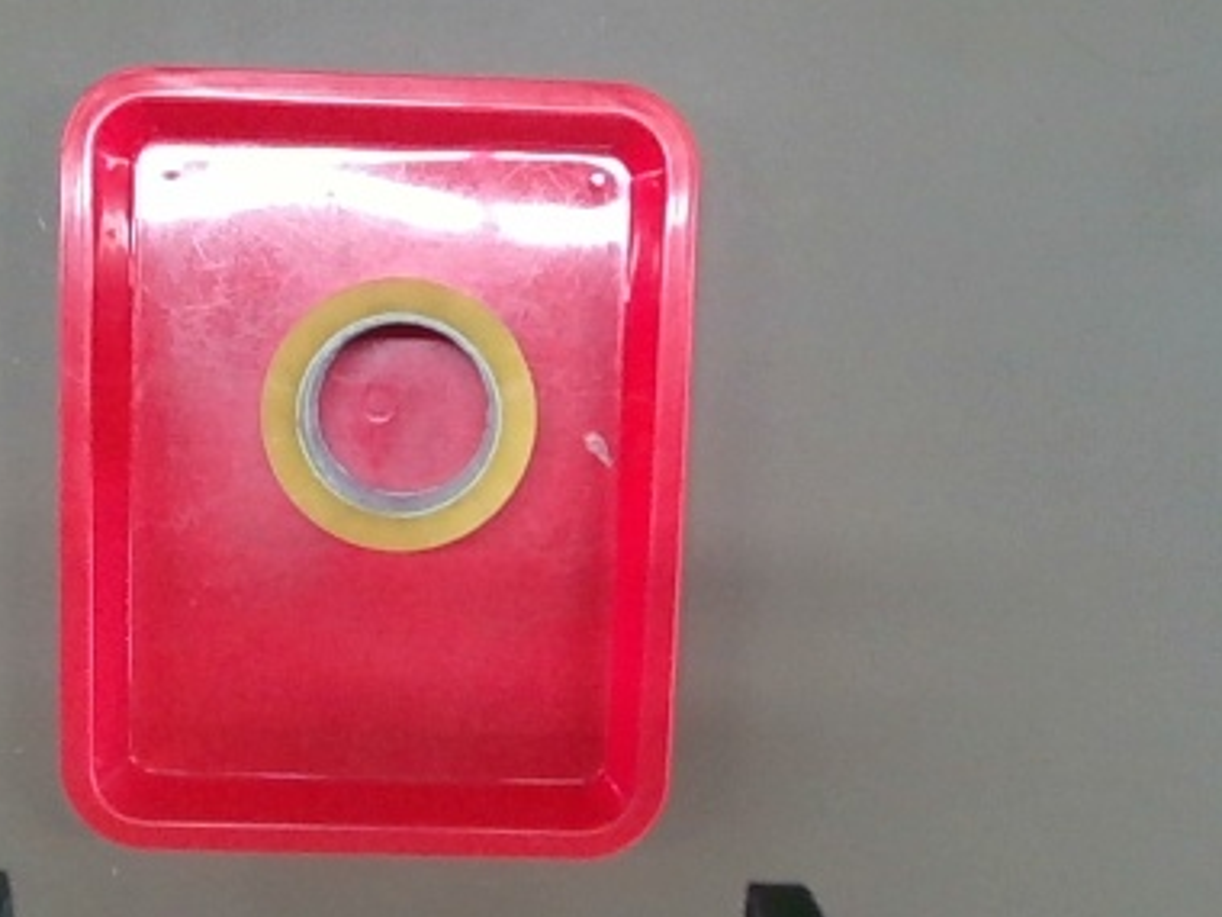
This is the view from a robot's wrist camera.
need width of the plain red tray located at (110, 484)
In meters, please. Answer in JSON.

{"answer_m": 0.264}

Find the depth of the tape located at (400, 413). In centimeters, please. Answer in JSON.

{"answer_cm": 55.3}

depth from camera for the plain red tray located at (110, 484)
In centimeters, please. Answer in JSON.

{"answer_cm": 53.9}

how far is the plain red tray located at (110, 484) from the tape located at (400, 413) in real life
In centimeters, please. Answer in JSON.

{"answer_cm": 12.9}

